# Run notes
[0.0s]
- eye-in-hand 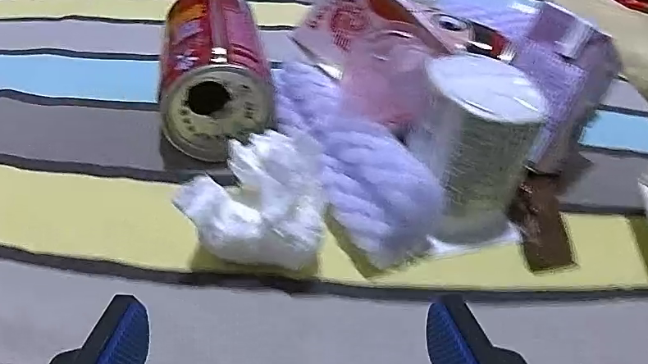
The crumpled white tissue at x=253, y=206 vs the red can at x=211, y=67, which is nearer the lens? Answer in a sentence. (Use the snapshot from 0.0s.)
It's the crumpled white tissue.
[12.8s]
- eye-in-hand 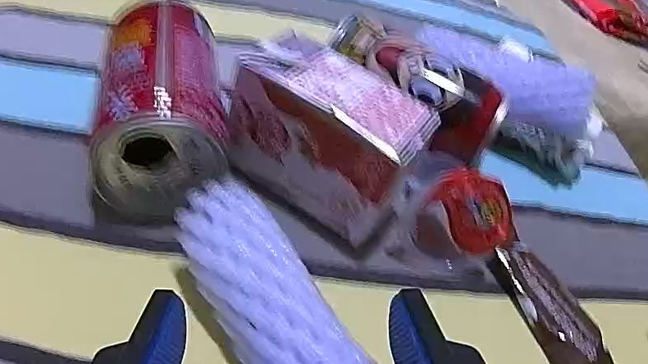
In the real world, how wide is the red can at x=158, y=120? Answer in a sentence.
That'd be about 4.4 cm.
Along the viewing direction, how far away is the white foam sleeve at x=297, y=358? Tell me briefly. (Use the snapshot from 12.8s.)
Maybe 12.8 cm.
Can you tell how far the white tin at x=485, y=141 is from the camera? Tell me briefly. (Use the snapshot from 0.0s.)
About 16.8 cm.
